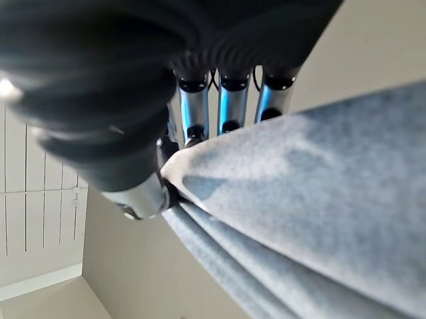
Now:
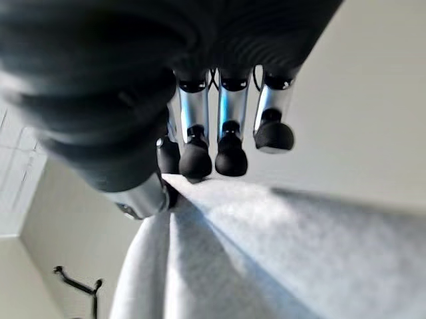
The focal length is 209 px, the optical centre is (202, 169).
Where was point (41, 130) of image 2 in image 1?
on the gripper
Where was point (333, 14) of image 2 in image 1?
on the gripper
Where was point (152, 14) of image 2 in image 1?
on the gripper
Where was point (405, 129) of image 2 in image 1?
out of view
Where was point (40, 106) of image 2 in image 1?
on the gripper
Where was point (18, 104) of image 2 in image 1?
on the gripper
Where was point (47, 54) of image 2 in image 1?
on the gripper
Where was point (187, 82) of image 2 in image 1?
on the gripper
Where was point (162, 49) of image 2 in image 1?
on the gripper
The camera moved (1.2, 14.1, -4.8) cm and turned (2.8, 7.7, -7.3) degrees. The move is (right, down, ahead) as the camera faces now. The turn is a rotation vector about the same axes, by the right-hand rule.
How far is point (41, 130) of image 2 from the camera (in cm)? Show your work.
Same point in image 1: it moves with the camera, so can't triangulate
Depth ≈ 6.0 cm
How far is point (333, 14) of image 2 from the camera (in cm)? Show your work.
Same point in image 1: it moves with the camera, so can't triangulate
Depth ≈ 6.3 cm
